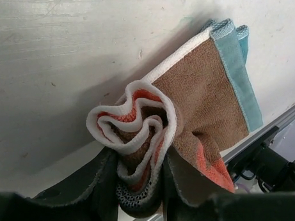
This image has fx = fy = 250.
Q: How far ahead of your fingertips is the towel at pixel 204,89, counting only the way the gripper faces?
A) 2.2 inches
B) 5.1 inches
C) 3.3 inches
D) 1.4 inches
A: D
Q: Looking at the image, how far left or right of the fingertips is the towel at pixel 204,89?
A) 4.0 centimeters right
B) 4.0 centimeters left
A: A
